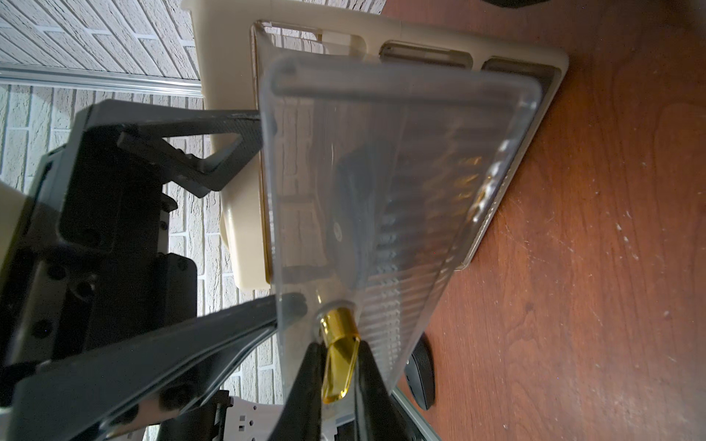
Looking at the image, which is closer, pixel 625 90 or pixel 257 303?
pixel 257 303

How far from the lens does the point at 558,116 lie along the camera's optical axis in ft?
0.620

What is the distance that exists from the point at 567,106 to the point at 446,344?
0.911ft

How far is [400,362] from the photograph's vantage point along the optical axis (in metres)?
0.142

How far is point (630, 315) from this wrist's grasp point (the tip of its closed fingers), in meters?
0.189

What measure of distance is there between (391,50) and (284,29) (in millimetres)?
55

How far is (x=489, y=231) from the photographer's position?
10.07 inches

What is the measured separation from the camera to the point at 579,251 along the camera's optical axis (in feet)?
0.589

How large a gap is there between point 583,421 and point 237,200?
287 mm

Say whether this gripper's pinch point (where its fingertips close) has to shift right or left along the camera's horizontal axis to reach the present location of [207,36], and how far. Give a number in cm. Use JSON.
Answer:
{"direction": "left", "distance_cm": 6.4}

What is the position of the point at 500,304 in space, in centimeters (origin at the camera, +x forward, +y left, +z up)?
(24.7, -15.8, -8.2)

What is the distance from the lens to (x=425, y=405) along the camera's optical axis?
35.7 cm

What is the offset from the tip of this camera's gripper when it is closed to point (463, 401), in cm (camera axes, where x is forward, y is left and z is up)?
(20.5, -14.6, -15.8)

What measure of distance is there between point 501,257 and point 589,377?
3.88 inches

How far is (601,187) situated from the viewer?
166mm

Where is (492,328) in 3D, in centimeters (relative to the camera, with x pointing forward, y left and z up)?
(25.7, -15.5, -10.8)

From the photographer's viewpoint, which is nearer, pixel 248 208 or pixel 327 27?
pixel 327 27

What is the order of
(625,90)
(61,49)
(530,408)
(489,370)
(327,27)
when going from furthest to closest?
(61,49) → (489,370) → (530,408) → (625,90) → (327,27)

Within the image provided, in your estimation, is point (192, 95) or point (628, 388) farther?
point (192, 95)

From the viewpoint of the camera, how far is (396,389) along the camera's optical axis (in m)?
0.472

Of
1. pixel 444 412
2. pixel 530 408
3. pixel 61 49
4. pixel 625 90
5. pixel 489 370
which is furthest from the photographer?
pixel 61 49

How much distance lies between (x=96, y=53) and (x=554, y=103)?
2.952 feet

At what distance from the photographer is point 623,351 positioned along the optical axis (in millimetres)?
159

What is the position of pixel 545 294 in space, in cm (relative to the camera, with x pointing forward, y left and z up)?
(20.4, -16.8, -6.0)

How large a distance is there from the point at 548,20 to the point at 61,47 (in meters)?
0.919

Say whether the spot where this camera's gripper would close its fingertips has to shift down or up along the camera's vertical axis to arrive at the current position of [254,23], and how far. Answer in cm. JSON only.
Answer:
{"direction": "up", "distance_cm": 13.7}

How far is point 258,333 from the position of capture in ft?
0.332
